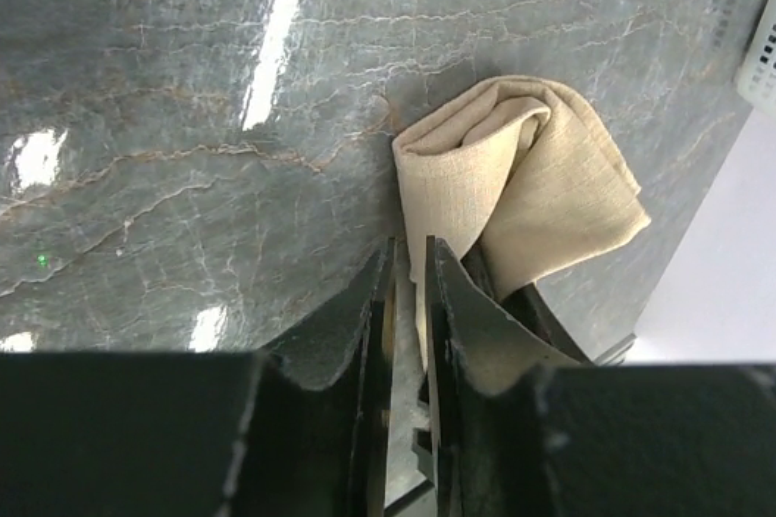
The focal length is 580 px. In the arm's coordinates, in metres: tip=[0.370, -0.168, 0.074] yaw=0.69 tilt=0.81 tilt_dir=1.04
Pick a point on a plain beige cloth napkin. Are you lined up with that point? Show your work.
Plain beige cloth napkin: at (513, 166)
Spot straight below the gripper: (268, 150)
Offset right in the image ≈ 0.108 m
Offset up in the image ≈ -0.049 m
Image right, in the arm's axes = (cos(yaw), sin(yaw)) = (cos(0.69), sin(0.69)) = (0.771, 0.637)
Image up, in the arm's axes = (-sin(yaw), cos(yaw)) = (-0.637, 0.771)
Move = offset right × image right + offset up × image up = 0.108 × (0.771, 0.637) + (-0.049) × (-0.637, 0.771) = (0.114, 0.031) m
Goal = tip + move = (0.370, -0.168) + (0.114, 0.031) = (0.484, -0.137) m
Length of the move = √(0.114² + 0.031²) = 0.118 m
Lined up (within 0.02 m)? 0.118 ≥ 0.02, so no
